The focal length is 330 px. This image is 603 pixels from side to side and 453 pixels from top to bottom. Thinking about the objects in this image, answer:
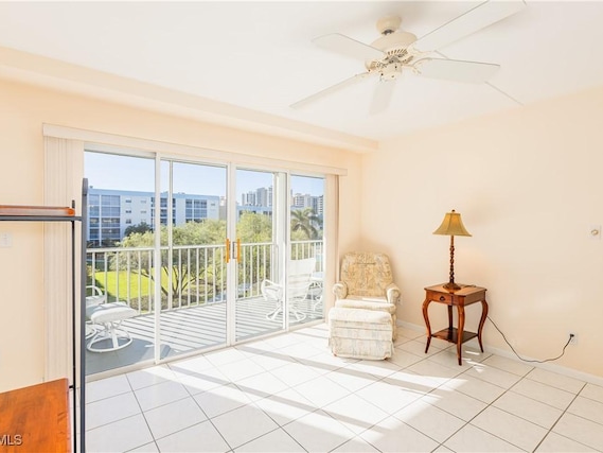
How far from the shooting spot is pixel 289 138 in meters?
3.86

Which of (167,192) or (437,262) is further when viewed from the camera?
(437,262)

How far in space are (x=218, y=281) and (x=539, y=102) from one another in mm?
3611

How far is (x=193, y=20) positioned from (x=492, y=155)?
9.98ft

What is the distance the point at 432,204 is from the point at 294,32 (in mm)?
2714

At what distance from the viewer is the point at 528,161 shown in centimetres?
318

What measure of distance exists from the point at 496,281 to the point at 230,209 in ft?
9.40

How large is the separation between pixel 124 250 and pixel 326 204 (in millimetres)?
2495

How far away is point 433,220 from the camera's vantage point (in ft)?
12.9

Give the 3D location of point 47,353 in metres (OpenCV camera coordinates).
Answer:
(-1.98, 0.99, 2.46)

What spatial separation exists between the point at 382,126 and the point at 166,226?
2.60 m

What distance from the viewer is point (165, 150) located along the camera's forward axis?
2995mm

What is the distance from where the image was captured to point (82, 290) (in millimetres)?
1218

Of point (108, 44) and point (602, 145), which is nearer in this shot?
point (108, 44)

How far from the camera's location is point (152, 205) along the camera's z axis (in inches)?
120

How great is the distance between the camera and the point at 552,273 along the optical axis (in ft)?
10.0

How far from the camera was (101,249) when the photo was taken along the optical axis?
2993mm

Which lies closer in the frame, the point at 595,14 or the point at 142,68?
the point at 595,14

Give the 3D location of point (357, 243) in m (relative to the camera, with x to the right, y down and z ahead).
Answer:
(0.81, 0.25, 4.78)

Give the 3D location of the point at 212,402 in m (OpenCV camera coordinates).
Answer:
(-0.68, 1.33, 2.45)

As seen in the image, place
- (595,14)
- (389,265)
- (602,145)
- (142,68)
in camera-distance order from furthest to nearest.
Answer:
(389,265)
(602,145)
(142,68)
(595,14)

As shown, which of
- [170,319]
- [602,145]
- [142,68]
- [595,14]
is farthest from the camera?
[170,319]

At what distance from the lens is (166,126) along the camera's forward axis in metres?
3.01
